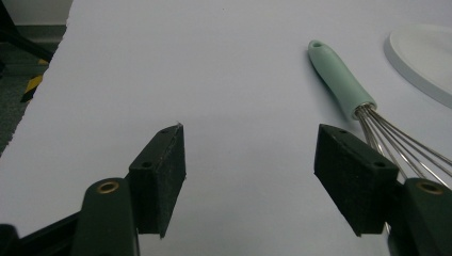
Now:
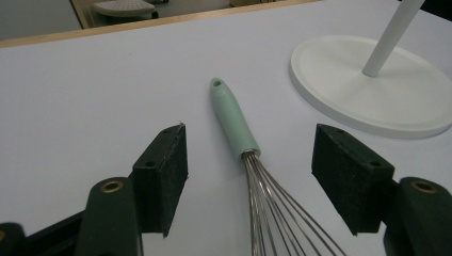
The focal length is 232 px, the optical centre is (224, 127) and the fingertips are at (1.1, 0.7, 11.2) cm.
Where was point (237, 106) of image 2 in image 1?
[343, 65]
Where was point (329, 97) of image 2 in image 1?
[435, 78]
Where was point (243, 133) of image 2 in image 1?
[354, 89]
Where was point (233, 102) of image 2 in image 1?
[339, 62]
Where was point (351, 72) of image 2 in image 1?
out of view
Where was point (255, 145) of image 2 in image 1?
[370, 99]
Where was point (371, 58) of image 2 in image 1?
out of view
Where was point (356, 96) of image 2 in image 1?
out of view
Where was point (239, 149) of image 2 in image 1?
[352, 103]
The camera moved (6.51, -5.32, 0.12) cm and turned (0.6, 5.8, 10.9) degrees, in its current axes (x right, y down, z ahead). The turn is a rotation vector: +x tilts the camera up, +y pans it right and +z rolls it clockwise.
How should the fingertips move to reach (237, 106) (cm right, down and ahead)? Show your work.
Match in image 1: (343, 65)
Lens distortion: small
Without the rotation = (343, 65) rotated by (-0.6, -5.8, -10.9) degrees = (302, 52)
Shift in x = 302 − 237 = 65 px
Pixels from centre = 302 − 224 = 78 px
Depth = (focal length × move right − pixels from centre × move ahead) / shift = (232 × 6.51 − 78 × 0.12) / 65 = (1510.32 − 9.36) / 65 = 1500.96 / 65 = 23.1 cm
Right of the camera = (x − centre x) × depth / focal length = (237 − 224) × 23.1 / 232 = 1.3 cm
Down from the camera = (y − centre y) × depth / focal length = (106 − 127) × 23.1 / 232 = -2.1 cm
Offset = (right, down, depth) − fingertips = (1.3, -2.1, 23.1) − (1.1, 0.7, 11.2) = (0.2, -2.8, 11.9) cm
Between the fingers? no
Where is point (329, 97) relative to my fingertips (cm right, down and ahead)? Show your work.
Match in image 1: (435, 78)
Lens distortion: small
Without the rotation = (435, 78) rotated by (-0.6, -5.8, -10.9) degrees = (384, 50)
Shift in x = 384 − 329 = 55 px
Pixels from centre = 384 − 224 = 160 px
Depth = (focal length × move right − pixels from centre × move ahead) / shift = (232 × 6.51 − 160 × 0.12) / 55 = (1510.32 − 19.2) / 55 = 1491.12 / 55 = 27.1 cm
Right of the camera = (x − centre x) × depth / focal length = (329 − 224) × 27.1 / 232 = 12.3 cm
Down from the camera = (y − centre y) × depth / focal length = (97 − 127) × 27.1 / 232 = -3.5 cm
Offset = (right, down, depth) − fingertips = (12.3, -3.5, 27.1) − (1.1, 0.7, 11.2) = (11.2, -4.2, 15.9) cm
Between the fingers? no
